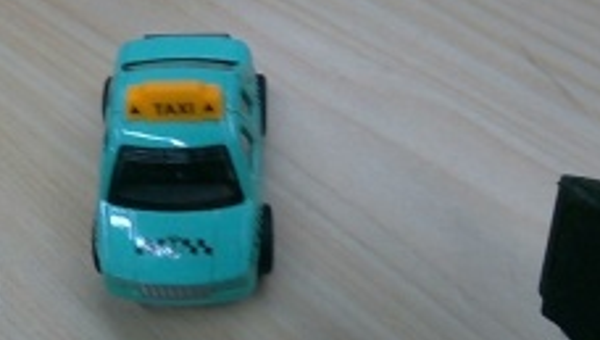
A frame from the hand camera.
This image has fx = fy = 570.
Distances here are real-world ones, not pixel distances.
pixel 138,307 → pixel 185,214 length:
33 millimetres.
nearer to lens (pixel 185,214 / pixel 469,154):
Pixel 185,214.
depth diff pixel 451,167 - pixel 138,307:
22 millimetres.
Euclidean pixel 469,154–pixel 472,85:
22 millimetres.
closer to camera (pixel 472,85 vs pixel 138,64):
Pixel 138,64.
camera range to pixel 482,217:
150 millimetres.
